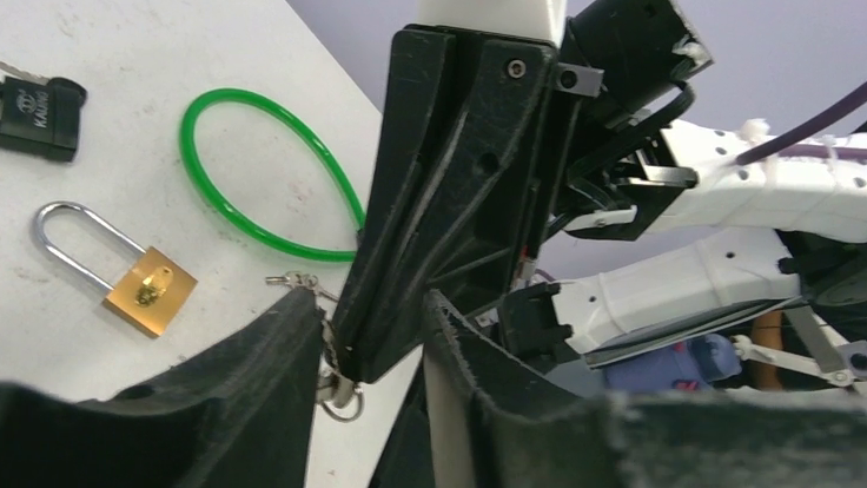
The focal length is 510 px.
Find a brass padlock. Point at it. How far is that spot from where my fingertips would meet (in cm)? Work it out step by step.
Where the fingertips would meet: at (368, 297), depth ≈ 14.9 cm
Brass padlock: at (147, 297), depth ≈ 36.6 cm
Ahead = object depth − fingertip depth = 36.6 − 14.9 = 21.7 cm
Right of the fingertips ≈ -16.7 cm
Down from the fingertips ≈ 2.5 cm
Total distance = √(ahead² + right² + down²) = √(21.7² + (-16.7)² + 2.5²) = 27.5 cm
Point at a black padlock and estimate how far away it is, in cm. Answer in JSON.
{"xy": [37, 127], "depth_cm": 35.4}
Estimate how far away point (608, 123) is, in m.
0.25
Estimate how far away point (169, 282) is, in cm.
38.2
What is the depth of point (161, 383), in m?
0.08
